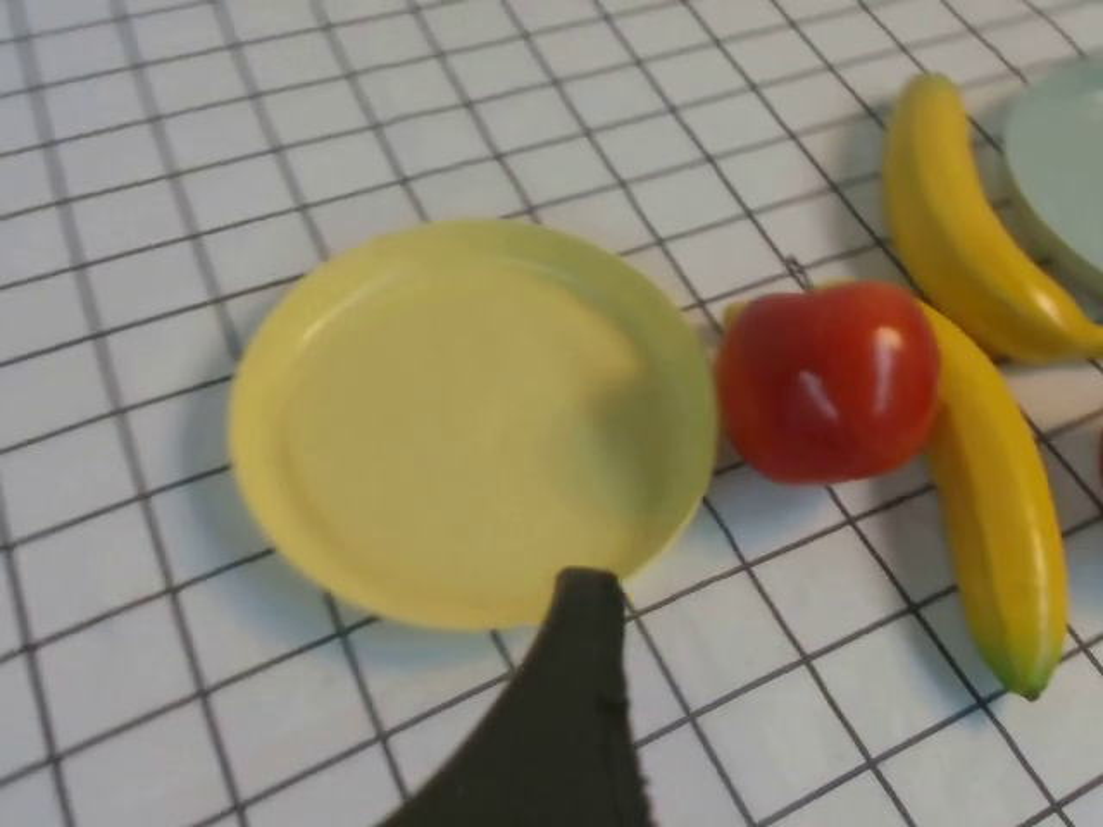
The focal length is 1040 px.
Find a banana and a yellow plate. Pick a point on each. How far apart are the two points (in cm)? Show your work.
Banana: at (955, 248), depth ≈ 43.0 cm
Yellow plate: at (473, 405), depth ≈ 41.4 cm
Gap in the image plane ≈ 20.8 cm
Depth gap = 43.0 − 41.4 = 1.6 cm
Distance = √(gap in the image plane² + depth gap²) = √(20.8² + 1.6²) = 20.9 cm
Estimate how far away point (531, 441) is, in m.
0.405
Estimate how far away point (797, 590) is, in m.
0.377
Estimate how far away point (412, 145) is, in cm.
49.4
